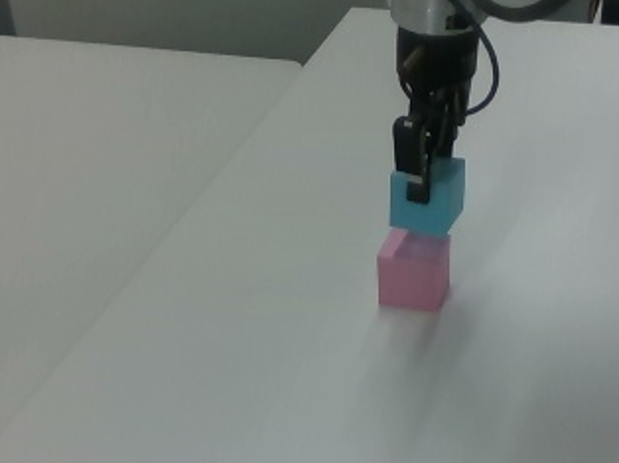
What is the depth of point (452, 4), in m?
1.04
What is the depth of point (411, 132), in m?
1.10
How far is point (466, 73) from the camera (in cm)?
109.6
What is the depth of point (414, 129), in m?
1.09
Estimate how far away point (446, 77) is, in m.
1.09
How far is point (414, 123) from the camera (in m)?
1.09
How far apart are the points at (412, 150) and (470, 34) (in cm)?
11.5
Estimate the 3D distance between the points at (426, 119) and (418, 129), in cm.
2.7
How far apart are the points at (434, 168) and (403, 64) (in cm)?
15.1
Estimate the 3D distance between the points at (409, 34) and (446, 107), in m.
0.08
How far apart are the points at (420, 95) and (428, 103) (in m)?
0.01
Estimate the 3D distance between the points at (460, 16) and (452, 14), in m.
0.007
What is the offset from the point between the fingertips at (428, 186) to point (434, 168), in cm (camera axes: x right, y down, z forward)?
0.8, -2.0, 1.9
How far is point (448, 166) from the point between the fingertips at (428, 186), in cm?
3.1
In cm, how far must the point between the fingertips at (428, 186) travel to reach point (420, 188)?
4.5
